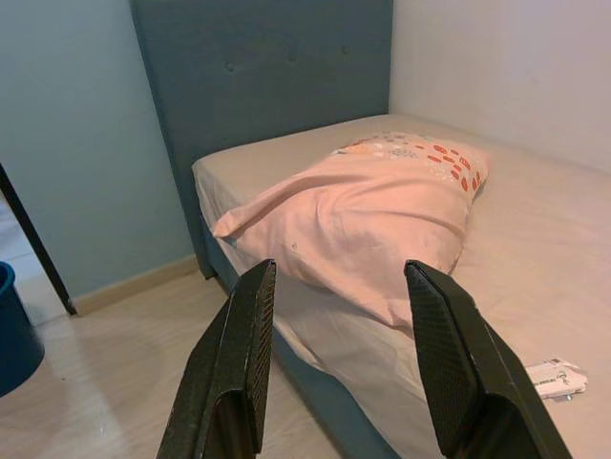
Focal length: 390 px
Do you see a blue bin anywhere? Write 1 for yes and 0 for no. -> 1
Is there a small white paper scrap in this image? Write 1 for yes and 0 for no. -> 1
